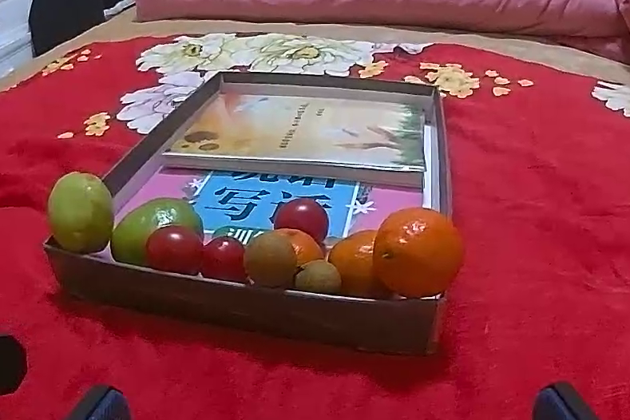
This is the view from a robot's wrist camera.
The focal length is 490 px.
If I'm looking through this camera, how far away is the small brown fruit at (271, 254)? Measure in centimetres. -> Around 22.4 cm.
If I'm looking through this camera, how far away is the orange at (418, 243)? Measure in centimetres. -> Around 20.6 cm.
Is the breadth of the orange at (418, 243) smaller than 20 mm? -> Nope.
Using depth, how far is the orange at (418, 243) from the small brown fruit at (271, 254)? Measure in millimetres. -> Around 67 mm.
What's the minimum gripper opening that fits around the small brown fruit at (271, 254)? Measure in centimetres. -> Around 2.5 cm.
